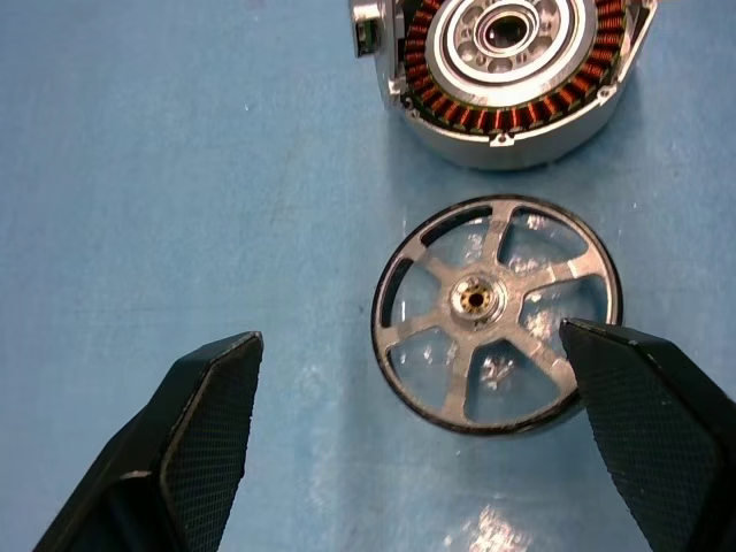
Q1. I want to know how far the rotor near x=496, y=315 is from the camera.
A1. 14.3cm

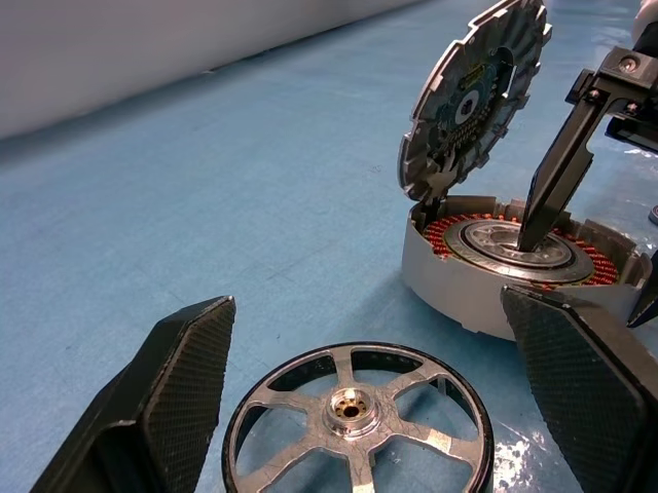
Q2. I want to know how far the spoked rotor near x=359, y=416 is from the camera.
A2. 12.9cm

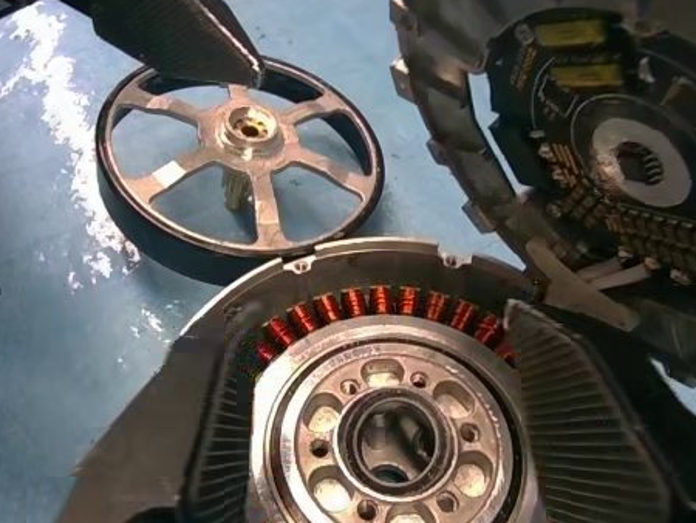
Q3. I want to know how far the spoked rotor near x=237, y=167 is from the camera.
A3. 17.2cm

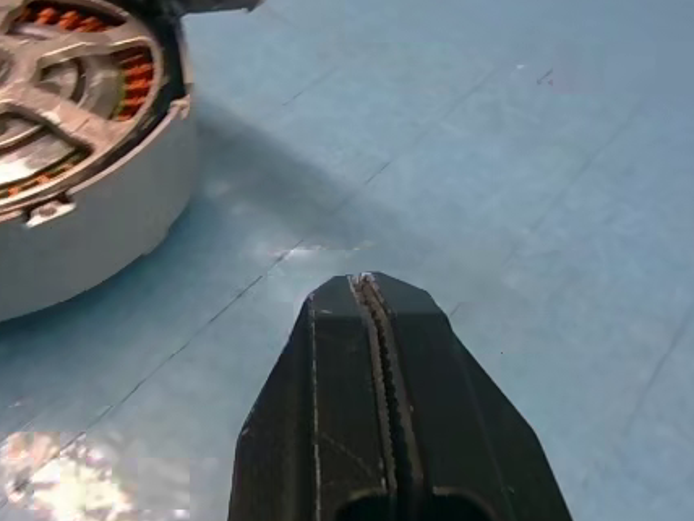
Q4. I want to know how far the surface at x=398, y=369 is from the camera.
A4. 7.3cm

